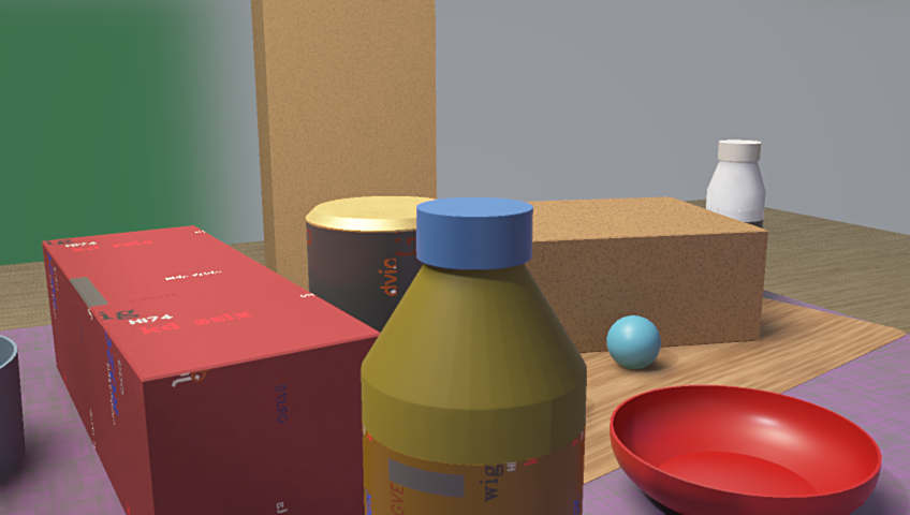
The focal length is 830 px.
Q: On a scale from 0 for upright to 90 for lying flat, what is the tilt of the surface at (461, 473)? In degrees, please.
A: Roughly 0 degrees.
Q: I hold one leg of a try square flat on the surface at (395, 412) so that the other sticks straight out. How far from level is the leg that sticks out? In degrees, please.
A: Roughly 0 degrees.
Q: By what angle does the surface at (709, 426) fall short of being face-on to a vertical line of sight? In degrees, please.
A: Roughly 40 degrees.
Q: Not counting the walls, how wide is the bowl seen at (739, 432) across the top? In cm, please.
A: Roughly 10 cm.
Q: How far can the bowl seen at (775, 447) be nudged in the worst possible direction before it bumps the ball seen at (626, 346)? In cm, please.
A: Roughly 8 cm.
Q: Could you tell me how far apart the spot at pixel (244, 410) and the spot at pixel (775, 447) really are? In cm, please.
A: Roughly 24 cm.
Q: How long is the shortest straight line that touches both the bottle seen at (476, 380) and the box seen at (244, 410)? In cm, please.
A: Roughly 6 cm.
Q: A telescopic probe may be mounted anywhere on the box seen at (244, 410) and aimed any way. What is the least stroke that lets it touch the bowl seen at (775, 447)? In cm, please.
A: Roughly 9 cm.
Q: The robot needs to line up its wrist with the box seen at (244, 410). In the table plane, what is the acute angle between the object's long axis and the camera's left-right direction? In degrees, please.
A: Roughly 58 degrees.
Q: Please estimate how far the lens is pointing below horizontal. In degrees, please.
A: Roughly 13 degrees.
